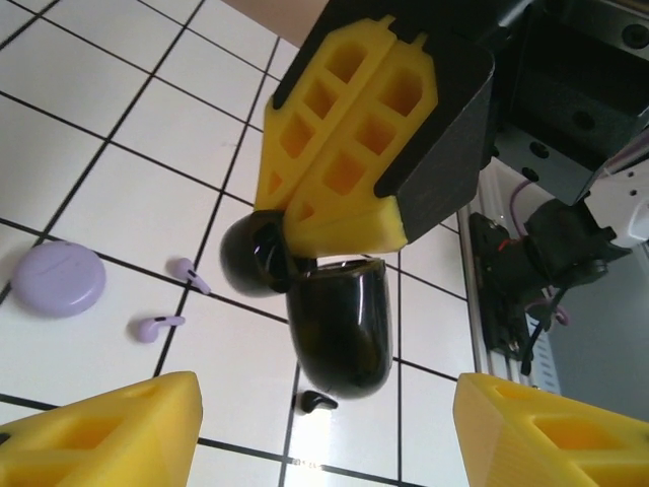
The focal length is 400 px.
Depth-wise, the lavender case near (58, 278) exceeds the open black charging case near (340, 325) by 15.4cm.
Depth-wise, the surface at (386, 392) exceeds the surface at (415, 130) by 25.3cm.
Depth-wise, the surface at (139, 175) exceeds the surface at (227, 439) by 6.2cm.
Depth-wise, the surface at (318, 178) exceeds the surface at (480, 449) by 2.6cm.
